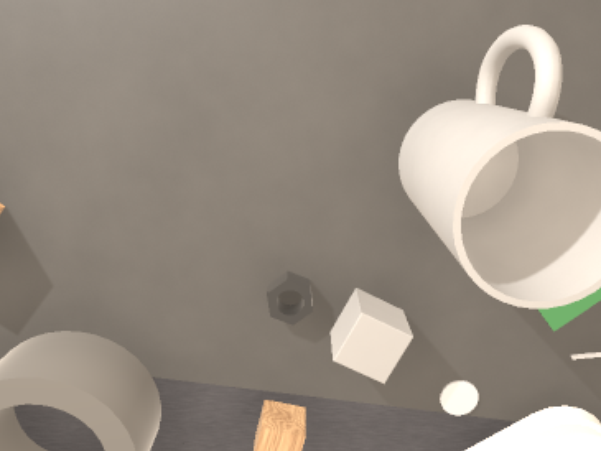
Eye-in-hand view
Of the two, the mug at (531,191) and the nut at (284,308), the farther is the nut.
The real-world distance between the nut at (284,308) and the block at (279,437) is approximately 3 inches.
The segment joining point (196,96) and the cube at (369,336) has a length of 7 inches.
